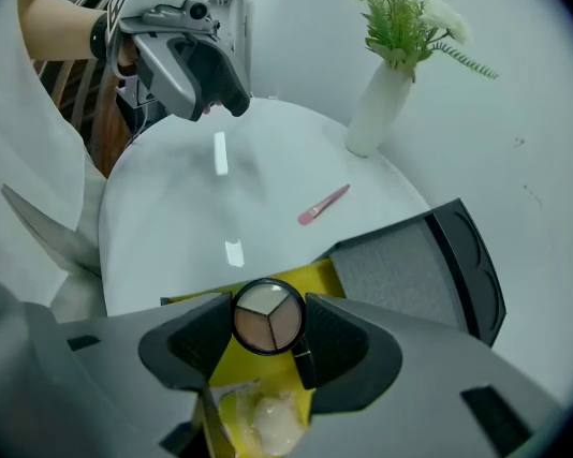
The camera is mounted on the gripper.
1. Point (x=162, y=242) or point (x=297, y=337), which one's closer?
Point (x=297, y=337).
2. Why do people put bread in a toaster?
To make it warm, brown and crisp.
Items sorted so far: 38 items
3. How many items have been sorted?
38 items
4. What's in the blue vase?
The vase is white, and it holds white flowers and green leaves.
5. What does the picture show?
A gripper holds a round three-shade makeup palette above a box with a yellow interior, beside a white table with a brush and a vase of flowers.
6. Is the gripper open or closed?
Closed on a round palette
